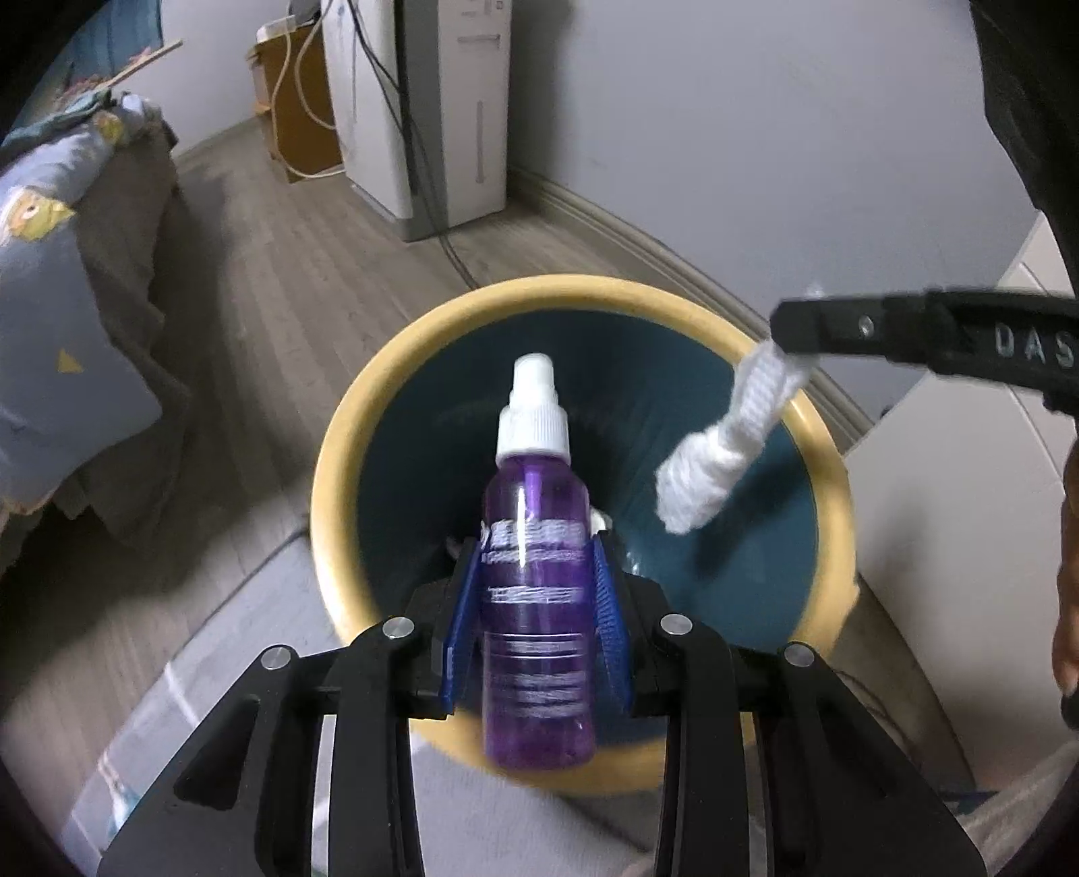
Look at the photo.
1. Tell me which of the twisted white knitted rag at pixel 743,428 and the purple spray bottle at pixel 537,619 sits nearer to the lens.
the purple spray bottle
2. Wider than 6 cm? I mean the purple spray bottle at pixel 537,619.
no
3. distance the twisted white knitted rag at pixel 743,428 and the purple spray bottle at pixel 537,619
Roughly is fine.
0.10 m
